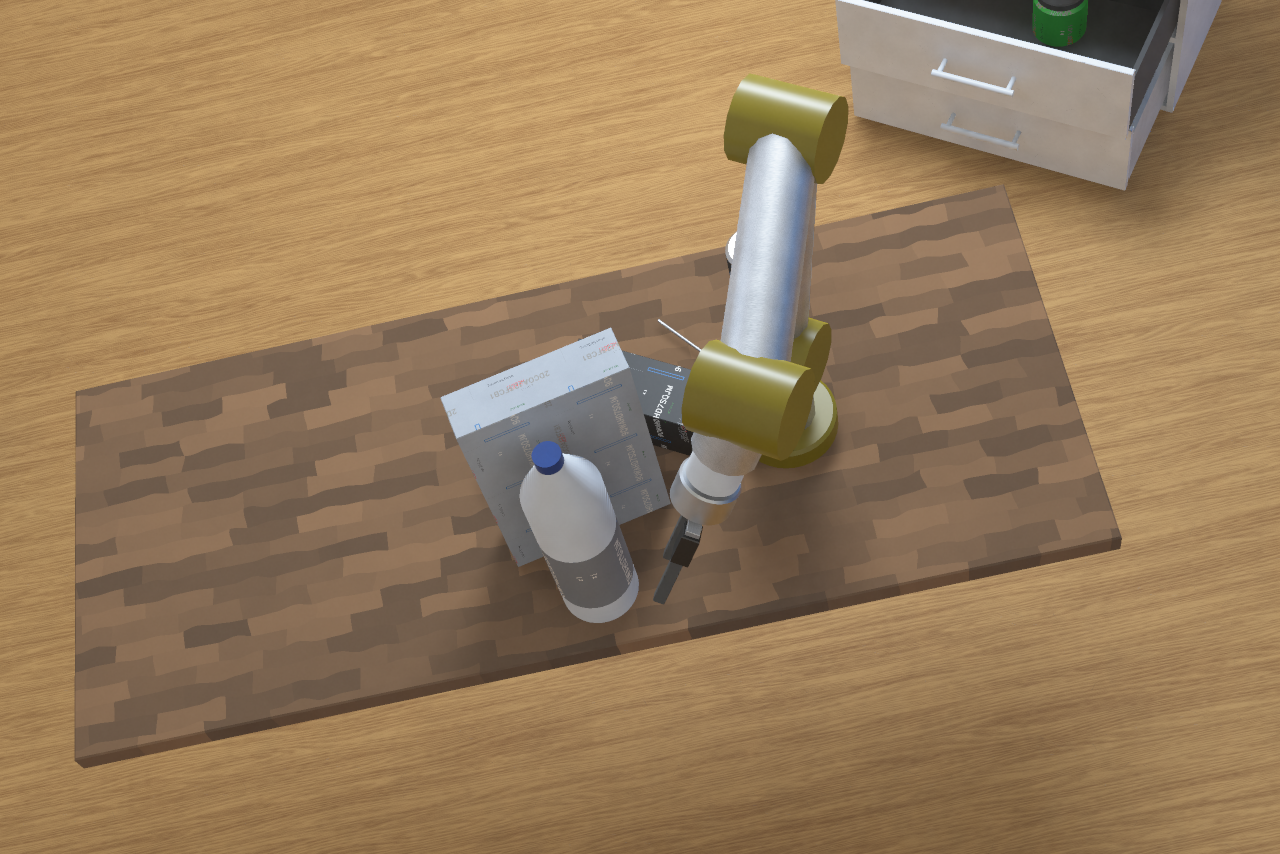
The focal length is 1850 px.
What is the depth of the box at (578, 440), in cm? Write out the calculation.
Real size: about 18.9 cm
Edge pixels: (477, 482), (643, 414)
Size in the image = sqrt((643 - 477)^2 + (482 - 414)^2) = 179 px
Distance from the camera = focal length * real size / size in the image = 1850 * 18.9 / 179 = 195.3 cm
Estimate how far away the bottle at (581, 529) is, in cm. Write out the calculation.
Real size: about 8.5 cm
Edge pixels: (539, 545), (616, 517)
Size in the image = sqrt((616 - 539)^2 + (545 - 517)^2) = 82 px
Distance from the camera = focal length * real size / size in the image = 1850 * 8.5 / 82 = 191.8 cm
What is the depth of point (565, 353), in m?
1.91
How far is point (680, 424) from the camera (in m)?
2.11
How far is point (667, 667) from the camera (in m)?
2.75
